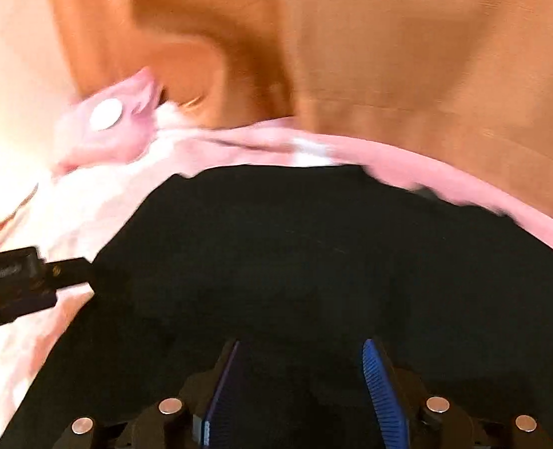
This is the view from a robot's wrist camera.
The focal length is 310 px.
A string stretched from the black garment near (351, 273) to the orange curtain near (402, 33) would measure 20.0 cm.
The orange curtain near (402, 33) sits 20.2 cm from the camera.
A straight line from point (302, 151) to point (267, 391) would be 25.2 cm long.
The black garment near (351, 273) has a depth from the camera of 20.7 cm.
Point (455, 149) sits 25.7 cm from the camera.
